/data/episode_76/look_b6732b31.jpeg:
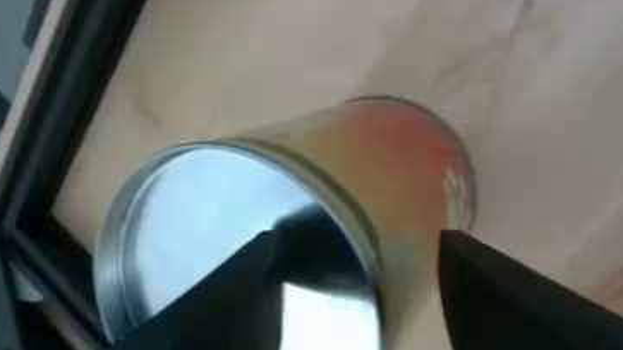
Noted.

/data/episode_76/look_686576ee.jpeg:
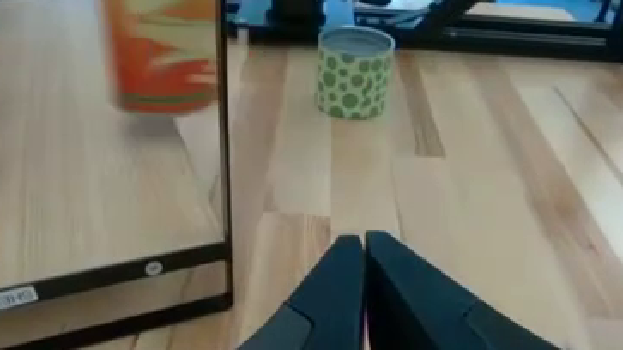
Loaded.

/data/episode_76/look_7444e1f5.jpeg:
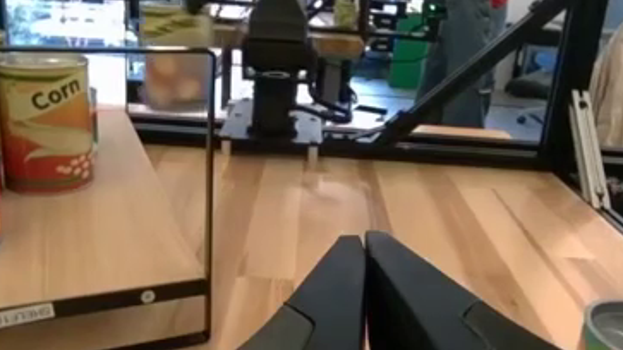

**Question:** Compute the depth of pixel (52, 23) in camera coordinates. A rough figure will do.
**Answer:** It's roughly 3632 mm from the lens.

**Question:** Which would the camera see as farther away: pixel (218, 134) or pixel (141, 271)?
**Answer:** Pixel (218, 134) is the farther one.

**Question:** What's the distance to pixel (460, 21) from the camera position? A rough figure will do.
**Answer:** Roughly 1934 mm from the viewpoint.

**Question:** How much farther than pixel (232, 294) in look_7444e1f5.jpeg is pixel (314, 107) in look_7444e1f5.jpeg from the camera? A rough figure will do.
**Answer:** 350 mm farther.

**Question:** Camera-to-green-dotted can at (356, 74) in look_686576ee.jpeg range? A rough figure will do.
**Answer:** 439 mm from the camera.

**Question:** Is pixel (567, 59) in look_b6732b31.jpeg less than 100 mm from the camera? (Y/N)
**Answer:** N

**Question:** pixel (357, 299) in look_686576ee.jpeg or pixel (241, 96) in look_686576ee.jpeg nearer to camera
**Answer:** Going with pixel (357, 299) in look_686576ee.jpeg.

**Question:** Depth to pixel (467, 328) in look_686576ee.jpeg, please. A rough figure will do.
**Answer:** I'd say 68 mm.

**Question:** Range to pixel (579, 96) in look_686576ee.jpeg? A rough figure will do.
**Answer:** It's about 523 mm away.

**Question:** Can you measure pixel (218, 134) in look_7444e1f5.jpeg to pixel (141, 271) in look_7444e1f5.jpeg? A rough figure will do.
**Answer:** About 372 mm.

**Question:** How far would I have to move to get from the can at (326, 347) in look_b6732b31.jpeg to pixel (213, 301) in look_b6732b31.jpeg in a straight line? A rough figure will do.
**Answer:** Roughly 44 mm in a straight line.

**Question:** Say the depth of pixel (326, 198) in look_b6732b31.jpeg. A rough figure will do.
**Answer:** It's roughly 104 mm from the lens.

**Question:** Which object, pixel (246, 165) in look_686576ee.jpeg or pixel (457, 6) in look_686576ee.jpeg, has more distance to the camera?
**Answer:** The farther one is pixel (457, 6) in look_686576ee.jpeg.

